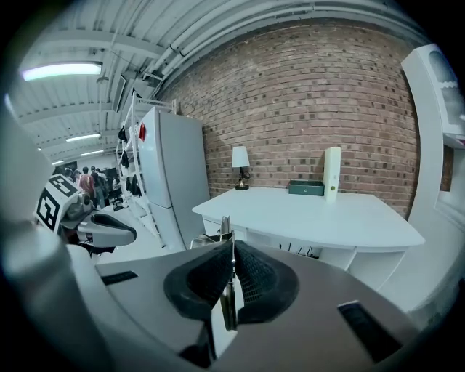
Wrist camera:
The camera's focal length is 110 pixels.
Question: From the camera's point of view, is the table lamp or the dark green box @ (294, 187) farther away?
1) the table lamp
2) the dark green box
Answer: 1) the table lamp

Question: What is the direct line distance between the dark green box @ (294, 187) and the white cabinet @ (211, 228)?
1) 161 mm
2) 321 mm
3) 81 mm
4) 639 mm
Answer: 4) 639 mm

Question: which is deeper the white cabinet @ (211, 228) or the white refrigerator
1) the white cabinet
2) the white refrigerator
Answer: 2) the white refrigerator

